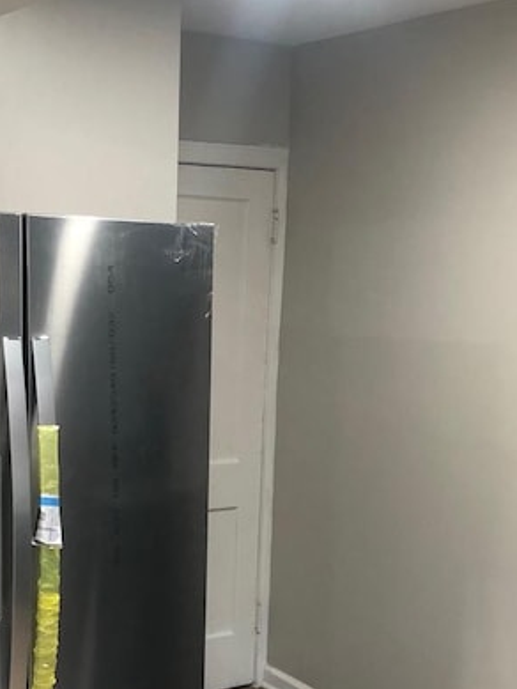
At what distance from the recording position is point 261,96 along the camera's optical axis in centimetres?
449

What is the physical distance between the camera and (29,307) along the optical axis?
8.64 feet

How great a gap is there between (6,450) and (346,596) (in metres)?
1.97

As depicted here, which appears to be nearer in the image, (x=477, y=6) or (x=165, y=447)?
(x=165, y=447)

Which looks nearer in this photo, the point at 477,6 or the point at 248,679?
the point at 477,6

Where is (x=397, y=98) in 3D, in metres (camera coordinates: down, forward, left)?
(-0.79, 4.05, -0.45)

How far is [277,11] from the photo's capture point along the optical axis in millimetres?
3914

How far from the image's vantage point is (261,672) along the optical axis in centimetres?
467

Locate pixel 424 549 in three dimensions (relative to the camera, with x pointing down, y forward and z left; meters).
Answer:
(0.67, 3.90, -0.54)

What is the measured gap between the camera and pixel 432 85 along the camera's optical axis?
3.91 metres

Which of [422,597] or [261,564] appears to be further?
[261,564]

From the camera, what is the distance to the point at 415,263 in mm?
3975

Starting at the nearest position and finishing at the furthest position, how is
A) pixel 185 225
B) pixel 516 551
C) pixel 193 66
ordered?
pixel 185 225, pixel 516 551, pixel 193 66

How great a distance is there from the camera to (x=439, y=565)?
12.6 ft

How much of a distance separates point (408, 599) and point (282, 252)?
141cm

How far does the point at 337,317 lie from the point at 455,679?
134cm

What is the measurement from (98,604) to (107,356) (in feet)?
1.91

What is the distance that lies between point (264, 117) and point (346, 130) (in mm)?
361

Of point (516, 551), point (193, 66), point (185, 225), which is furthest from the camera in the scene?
point (193, 66)

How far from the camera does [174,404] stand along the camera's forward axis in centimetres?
288

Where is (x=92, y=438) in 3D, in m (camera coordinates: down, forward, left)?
(0.22, 2.75, 0.38)

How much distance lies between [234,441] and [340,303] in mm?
676

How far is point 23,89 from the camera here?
11.0ft
